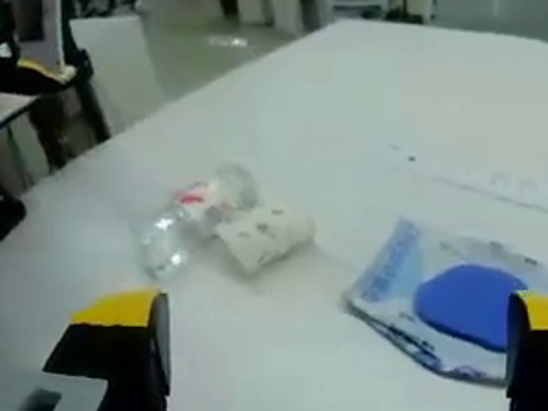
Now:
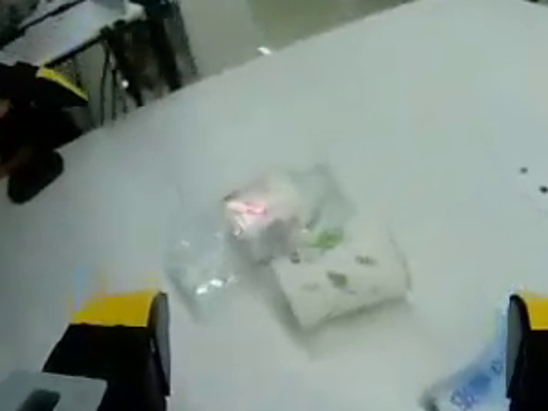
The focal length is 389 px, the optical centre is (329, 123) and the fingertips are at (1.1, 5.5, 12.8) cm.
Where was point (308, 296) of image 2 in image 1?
[244, 241]
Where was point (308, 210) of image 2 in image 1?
[235, 198]
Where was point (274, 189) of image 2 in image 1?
[210, 183]
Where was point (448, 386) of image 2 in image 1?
[356, 289]
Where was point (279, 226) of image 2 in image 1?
[215, 210]
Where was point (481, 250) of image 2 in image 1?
[366, 204]
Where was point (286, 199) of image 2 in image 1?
[218, 188]
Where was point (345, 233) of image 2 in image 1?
[261, 199]
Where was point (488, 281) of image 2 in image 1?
[374, 221]
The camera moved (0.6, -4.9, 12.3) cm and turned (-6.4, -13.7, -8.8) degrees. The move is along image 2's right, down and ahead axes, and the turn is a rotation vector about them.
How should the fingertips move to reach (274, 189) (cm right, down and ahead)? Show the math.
In image 1: (210, 183)
Lens distortion: small
Without the rotation = (210, 183) rotated by (6.4, 13.7, 8.8) degrees = (303, 126)
Disparity in y = 126 - 189 = -63 px
Pixels from centre = 126 - 123 = 3 px
Depth = (focal length * move down - pixels from centre * move ahead) / disparity = (389 * (-4.9) - 3 * 12.3) / (-63) = (-1906.1 - 36.9) / (-63) = -1943 / (-63) = 30.8 cm
Right of the camera: about -4.5 cm
Down from the camera: about 5.4 cm
Offset = (right, down, depth) - fingertips = (-4.5, 5.4, 30.8) - (1.1, 5.5, 12.8) = (-5.6, -0.1, 18.0) cm
If I closed now, would that point be between the fingertips? no
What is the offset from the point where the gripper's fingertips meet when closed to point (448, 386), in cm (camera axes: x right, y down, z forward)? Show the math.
In image 1: (356, 289)
Lens distortion: too large to triangulate
Depth by eye: about 19.4 cm
Right of the camera: about 7.4 cm
Down from the camera: about 16.4 cm
Offset = (right, down, depth) - fingertips = (7.4, 16.4, 19.4) - (1.1, 5.5, 12.8) = (6.3, 10.9, 6.6) cm
If I closed now, would that point be between the fingertips? no
